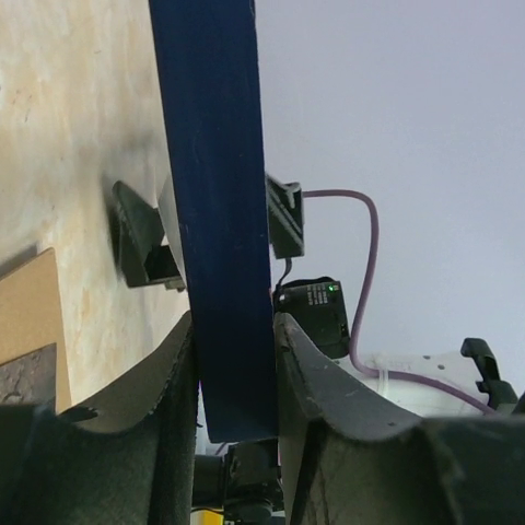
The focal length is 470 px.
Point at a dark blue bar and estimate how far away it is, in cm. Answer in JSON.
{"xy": [203, 27], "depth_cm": 9.1}
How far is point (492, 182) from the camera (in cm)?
74.7
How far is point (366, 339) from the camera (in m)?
0.852
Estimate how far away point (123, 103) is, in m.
0.370
